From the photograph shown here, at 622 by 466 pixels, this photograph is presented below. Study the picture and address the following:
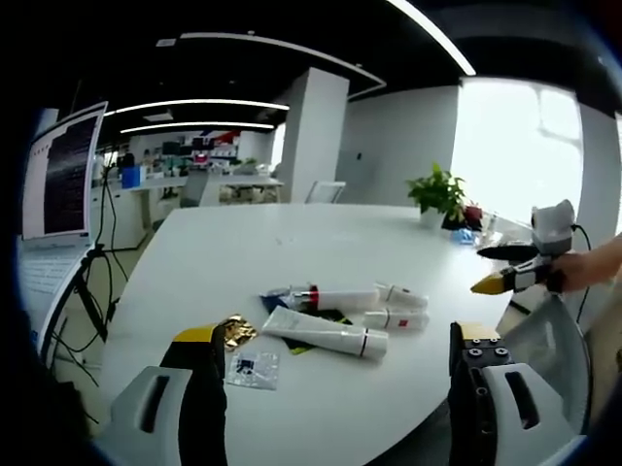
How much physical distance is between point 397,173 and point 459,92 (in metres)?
1.60

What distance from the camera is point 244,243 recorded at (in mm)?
591

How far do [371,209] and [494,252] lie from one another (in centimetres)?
109.4

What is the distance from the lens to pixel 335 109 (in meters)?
2.69

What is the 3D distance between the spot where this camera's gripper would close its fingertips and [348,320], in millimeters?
231

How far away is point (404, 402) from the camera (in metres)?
0.18

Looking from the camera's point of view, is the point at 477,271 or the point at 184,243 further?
the point at 477,271

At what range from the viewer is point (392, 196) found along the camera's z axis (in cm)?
299.6

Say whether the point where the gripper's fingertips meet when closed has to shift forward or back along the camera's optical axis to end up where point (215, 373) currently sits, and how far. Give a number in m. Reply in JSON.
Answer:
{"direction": "back", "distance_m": 0.063}

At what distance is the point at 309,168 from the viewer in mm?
2872

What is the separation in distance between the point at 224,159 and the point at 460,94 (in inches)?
226.51

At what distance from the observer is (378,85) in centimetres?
275.9

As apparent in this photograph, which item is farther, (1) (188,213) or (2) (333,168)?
(2) (333,168)

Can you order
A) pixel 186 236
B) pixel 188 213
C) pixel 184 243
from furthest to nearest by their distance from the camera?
pixel 188 213, pixel 186 236, pixel 184 243

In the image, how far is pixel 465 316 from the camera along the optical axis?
356 millimetres

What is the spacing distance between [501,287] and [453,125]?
273.2 cm

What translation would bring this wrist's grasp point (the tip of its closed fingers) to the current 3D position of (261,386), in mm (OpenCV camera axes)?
(-82, 131, 67)

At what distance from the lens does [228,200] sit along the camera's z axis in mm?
3949

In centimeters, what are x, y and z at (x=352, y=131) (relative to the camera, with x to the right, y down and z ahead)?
(40.0, -203.2, 352.7)

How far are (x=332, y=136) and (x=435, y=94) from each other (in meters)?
1.71

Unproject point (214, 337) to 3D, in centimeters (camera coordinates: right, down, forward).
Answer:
(-5.9, 5.0, 8.2)

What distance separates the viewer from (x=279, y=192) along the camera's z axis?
2869mm

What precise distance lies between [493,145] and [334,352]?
2666 mm

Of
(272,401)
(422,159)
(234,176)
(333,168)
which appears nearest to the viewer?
(272,401)

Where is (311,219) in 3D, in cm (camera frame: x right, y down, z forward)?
(-9.0, -8.4, 93.8)

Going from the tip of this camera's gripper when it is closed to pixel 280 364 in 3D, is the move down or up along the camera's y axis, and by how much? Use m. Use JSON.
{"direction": "down", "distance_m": 0.119}

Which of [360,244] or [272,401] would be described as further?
[360,244]
